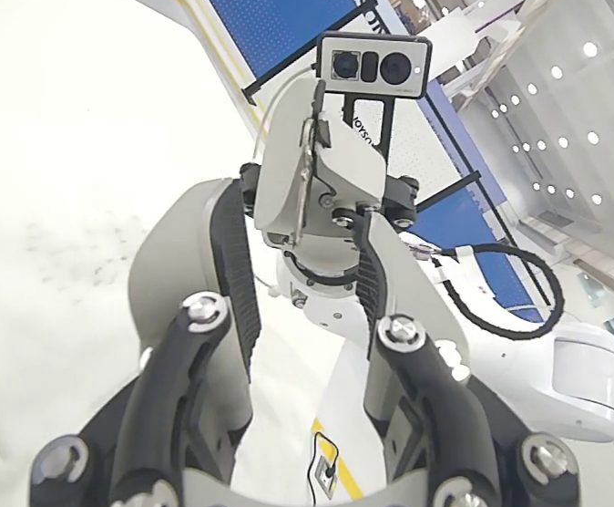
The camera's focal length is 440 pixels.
The camera is separated from the point at 517,476 by 7.2 cm.
Taking depth into account, the point at 313,36 and the point at 517,476 are 336.7 cm apart.
Of the point at 567,142 and the point at 598,111, the camera is closer to the point at 598,111.
